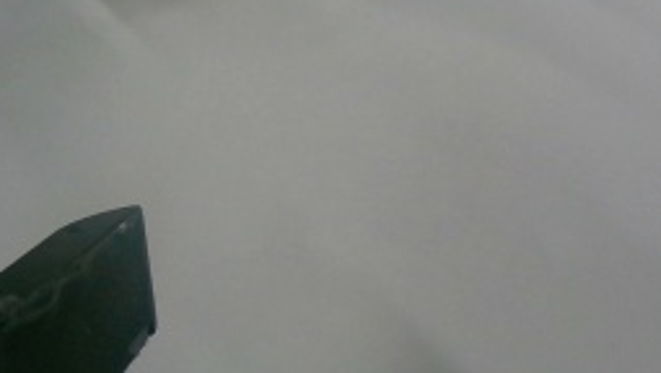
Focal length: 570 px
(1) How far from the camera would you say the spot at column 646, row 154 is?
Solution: About 19.4 centimetres
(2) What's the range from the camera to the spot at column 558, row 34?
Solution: About 23.3 centimetres
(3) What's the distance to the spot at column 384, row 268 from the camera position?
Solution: About 17.6 centimetres
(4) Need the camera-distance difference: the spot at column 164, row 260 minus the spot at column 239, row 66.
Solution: About -4.8 centimetres
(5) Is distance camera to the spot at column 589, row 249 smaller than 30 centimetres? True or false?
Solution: True
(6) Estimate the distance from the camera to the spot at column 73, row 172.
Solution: About 20.4 centimetres
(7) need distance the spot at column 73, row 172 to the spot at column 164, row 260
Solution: About 5.2 centimetres
